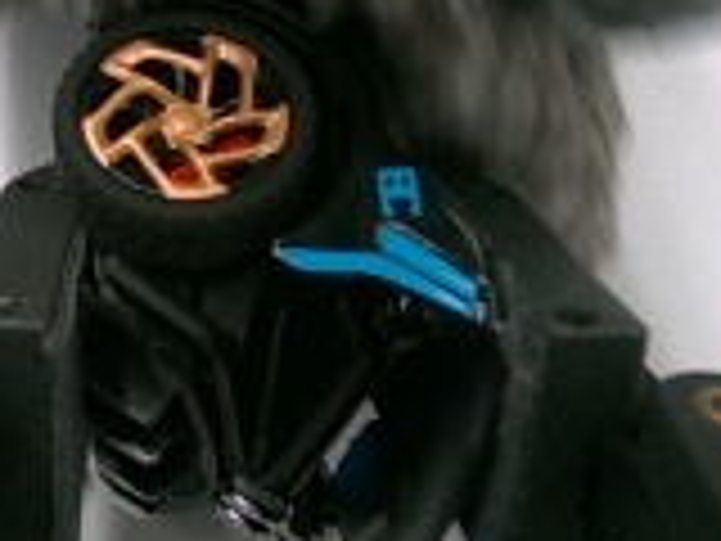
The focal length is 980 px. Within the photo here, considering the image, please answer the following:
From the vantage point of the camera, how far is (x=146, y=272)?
8.0cm

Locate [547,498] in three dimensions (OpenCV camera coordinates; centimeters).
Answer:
(1.3, 1.6, 7.6)

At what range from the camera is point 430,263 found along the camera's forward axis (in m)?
0.081

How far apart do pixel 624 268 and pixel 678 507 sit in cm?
9.5

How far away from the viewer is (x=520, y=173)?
9.1cm

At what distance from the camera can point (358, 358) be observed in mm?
82

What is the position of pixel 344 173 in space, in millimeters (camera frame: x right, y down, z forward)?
(-2, -8, 84)

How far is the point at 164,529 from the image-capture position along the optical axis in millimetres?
128

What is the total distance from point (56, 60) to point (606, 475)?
11.6cm

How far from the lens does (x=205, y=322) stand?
0.262 feet

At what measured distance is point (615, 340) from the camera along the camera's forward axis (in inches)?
2.76

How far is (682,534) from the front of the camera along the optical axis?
0.064 m

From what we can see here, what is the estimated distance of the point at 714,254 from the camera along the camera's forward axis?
0.161 meters

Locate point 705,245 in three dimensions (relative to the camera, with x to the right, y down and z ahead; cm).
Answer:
(5.0, -0.4, 16.1)
